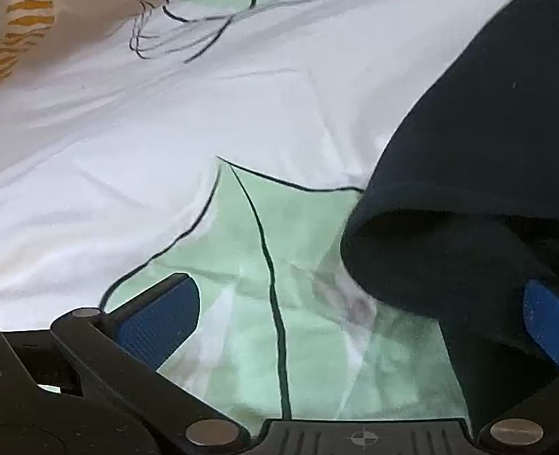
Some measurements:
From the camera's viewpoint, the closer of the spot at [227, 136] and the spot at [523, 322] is the spot at [523, 322].
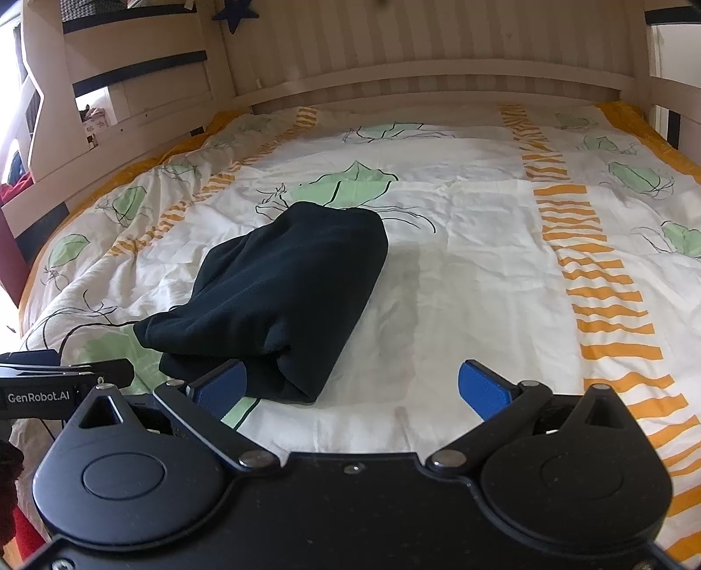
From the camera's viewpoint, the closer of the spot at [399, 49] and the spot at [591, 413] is the spot at [591, 413].
